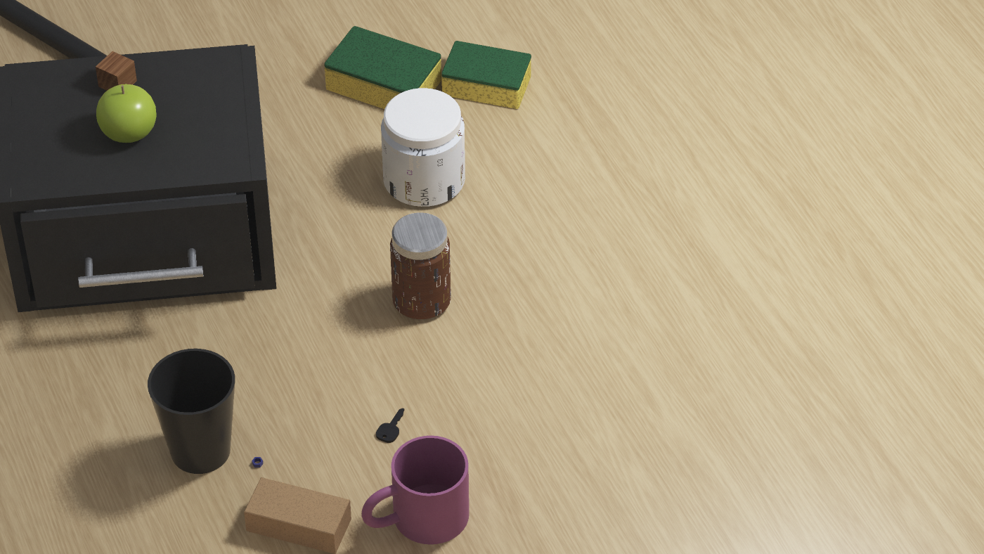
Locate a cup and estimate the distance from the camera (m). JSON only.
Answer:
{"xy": [195, 407], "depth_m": 2.574}

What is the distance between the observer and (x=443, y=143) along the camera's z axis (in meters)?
2.745

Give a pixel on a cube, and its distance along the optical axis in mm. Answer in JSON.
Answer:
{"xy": [115, 71], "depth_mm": 2677}

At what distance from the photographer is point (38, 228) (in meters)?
2.603

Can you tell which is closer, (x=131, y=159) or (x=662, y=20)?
(x=131, y=159)

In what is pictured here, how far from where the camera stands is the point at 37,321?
269.6 cm

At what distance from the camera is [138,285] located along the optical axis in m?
2.680

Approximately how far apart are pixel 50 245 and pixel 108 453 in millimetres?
223

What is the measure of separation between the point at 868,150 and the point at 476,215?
1.460 feet

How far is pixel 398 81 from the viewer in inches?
113.57

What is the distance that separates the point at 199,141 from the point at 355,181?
244 millimetres

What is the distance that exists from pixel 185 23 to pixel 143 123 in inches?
16.63

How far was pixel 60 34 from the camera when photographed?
2.963m

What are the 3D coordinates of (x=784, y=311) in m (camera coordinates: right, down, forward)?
(0.305, 0.036, 2.703)

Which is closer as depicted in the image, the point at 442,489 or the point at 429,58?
the point at 442,489

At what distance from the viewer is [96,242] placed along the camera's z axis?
262.8 cm

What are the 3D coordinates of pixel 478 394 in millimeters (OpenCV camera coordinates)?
(-14, 119, 2626)

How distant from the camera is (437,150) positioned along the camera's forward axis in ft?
9.013
